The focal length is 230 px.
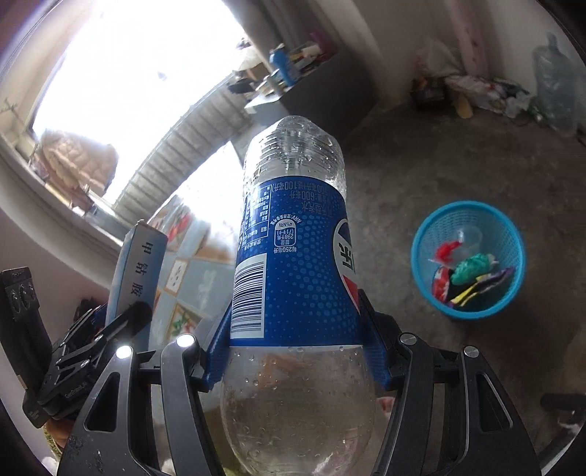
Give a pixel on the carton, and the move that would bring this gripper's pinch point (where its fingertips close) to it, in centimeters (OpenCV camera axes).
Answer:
(139,274), offset (-11.1, -1.3, -0.7)

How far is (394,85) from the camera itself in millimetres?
918

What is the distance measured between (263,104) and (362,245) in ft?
2.510

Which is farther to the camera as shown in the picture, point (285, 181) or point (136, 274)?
point (136, 274)

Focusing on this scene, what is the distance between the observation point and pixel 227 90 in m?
1.752

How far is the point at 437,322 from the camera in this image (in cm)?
46.7

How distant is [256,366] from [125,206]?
2.718 meters

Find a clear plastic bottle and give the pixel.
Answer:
(293, 256)

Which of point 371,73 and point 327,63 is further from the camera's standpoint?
point 371,73

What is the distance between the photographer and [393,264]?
2.027 feet

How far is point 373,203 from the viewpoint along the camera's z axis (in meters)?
0.766

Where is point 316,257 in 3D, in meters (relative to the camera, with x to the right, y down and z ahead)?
(0.006, 0.007, 0.087)

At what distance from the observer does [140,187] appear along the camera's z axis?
6.270 feet

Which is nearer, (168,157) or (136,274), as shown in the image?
(136,274)

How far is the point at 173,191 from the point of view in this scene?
7.021 feet

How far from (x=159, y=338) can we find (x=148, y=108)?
7.369 feet

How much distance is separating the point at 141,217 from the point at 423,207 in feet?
8.766

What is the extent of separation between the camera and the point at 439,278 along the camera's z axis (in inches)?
16.65

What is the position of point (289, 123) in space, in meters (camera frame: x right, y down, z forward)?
(-0.006, -0.066, 0.114)

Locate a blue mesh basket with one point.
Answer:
(472, 308)
